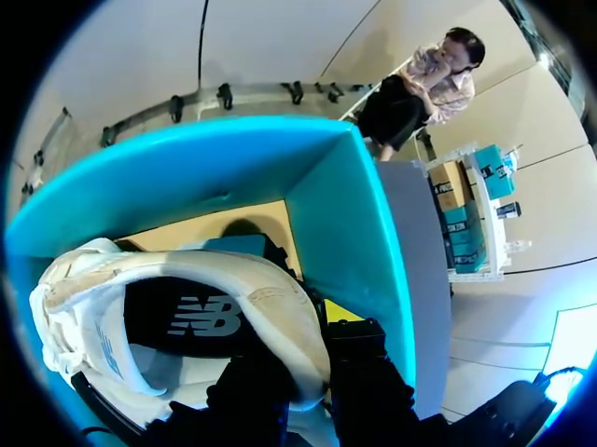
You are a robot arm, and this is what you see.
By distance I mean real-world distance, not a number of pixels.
dist point [354, 171] to point [300, 380]? approximately 10.4 centimetres
farther from camera: point [354, 171] or point [235, 80]? point [235, 80]
Point [445, 291] is it farther from camera than point [291, 77]? Write 1 for yes and 0 for no. 0
Estimate the real-world distance between point [291, 77] and point [445, 291]. approximately 143.4 centimetres
Which object, point [300, 380] or point [456, 352], has more distance to the camera? point [456, 352]
how far away is point [456, 352] from point [173, 142] approximately 215.6 centimetres
